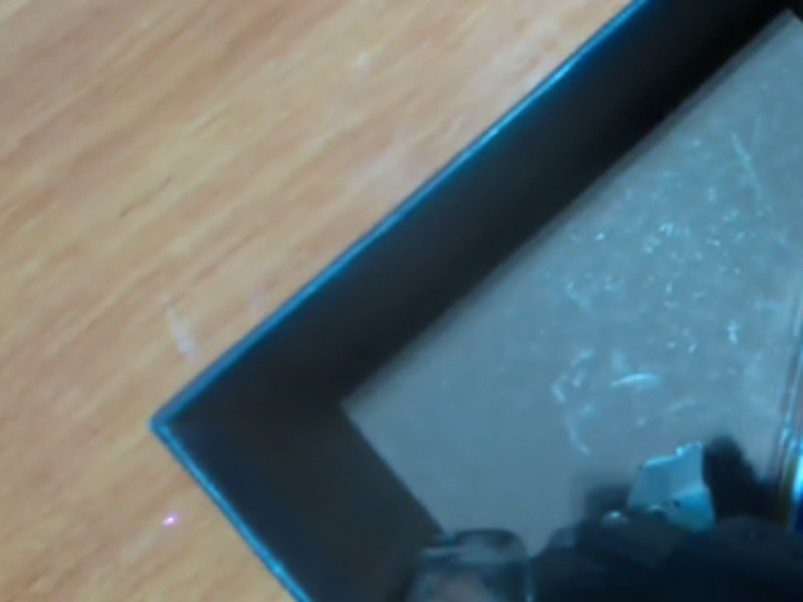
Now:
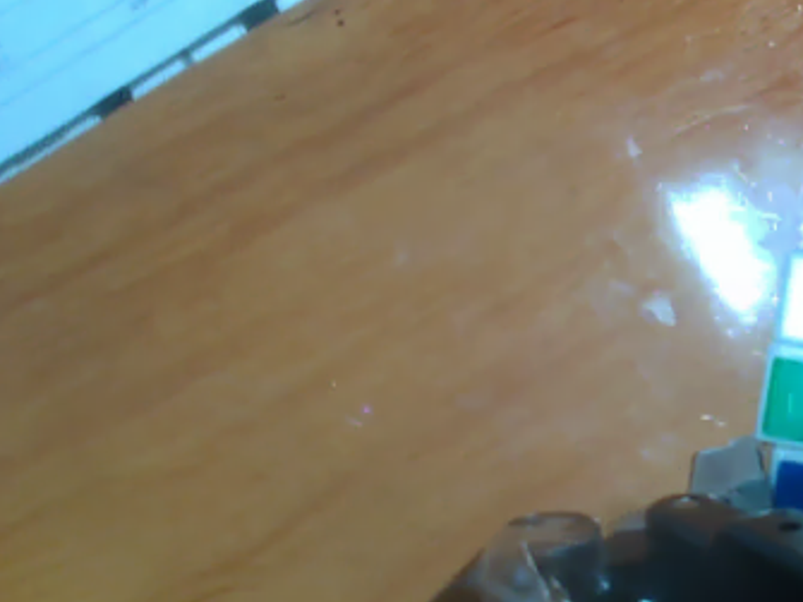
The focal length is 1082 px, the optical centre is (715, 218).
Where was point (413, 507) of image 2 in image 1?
out of view
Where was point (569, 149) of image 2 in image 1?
out of view
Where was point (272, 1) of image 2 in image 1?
out of view
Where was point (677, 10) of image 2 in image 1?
out of view
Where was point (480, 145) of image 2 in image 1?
out of view
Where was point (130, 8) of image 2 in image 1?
out of view
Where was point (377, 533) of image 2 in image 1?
out of view
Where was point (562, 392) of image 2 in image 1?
out of view
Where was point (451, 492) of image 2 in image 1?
out of view
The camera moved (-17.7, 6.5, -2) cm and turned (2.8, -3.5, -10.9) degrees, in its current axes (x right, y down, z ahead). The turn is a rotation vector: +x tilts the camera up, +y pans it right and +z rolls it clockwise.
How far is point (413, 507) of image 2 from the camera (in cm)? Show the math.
Same point in image 1: out of view, so can't triangulate
Depth: about 27.0 cm
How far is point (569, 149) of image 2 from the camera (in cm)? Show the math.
Same point in image 1: out of view, so can't triangulate
Depth: about 28.1 cm
